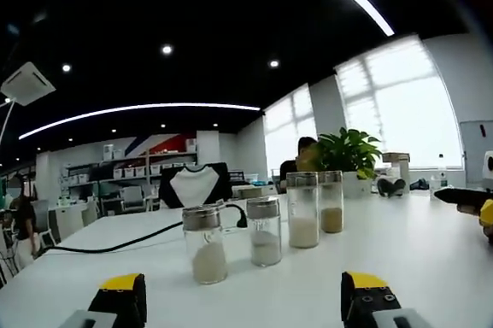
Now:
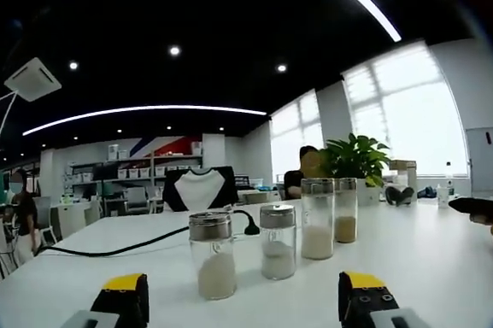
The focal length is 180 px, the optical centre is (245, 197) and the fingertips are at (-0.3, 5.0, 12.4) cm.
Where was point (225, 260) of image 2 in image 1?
[217, 250]
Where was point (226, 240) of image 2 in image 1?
[216, 229]
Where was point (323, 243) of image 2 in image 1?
[309, 233]
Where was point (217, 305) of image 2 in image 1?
[209, 289]
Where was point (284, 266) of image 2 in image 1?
[270, 253]
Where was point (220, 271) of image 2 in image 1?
[213, 260]
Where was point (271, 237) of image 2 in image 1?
[258, 228]
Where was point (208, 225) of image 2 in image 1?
[199, 216]
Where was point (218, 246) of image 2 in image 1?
[209, 235]
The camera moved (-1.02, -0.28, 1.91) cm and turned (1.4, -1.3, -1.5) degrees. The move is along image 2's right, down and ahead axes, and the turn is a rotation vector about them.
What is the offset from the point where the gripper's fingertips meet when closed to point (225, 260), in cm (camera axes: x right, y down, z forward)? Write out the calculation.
Same point in image 1: (217, 250)
Lens distortion: small
Corrected for the turn = (217, 250) rotated by (-1.4, 1.3, 1.5) degrees = (220, 254)
Shift in y = 254 − 260 = -6 px, too small to triangulate
Estimated depth ≈ 16.7 cm
Right of the camera ≈ -1.9 cm
Down from the camera ≈ 6.2 cm
From the fingertips = (right, down, depth) − fingertips = (-1.9, 6.2, 16.7) − (-0.3, 5.0, 12.4) = (-1.6, 1.2, 4.3) cm
If I closed now, would that point be between the fingertips? no
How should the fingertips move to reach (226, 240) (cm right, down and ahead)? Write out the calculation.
Same point in image 1: (216, 229)
Lens distortion: small
Corrected for the turn = (216, 229) rotated by (-1.4, 1.3, 1.5) degrees = (219, 233)
Shift in x = 219 − 226 = -7 px, too small to triangulate
Estimated depth ≈ 16.7 cm
Right of the camera = (x − centre x) × depth ÷ focal length = (226 − 245) × 16.7 ÷ 180 = -1.8 cm
Down from the camera = (y − centre y) × depth ÷ focal length = (240 − 197) × 16.7 ÷ 180 = 4.0 cm
From the fingertips = (right, down, depth) − fingertips = (-1.8, 4.0, 16.7) − (-0.3, 5.0, 12.4) = (-1.5, -1.0, 4.3) cm
If I closed now, would that point be between the fingertips? no
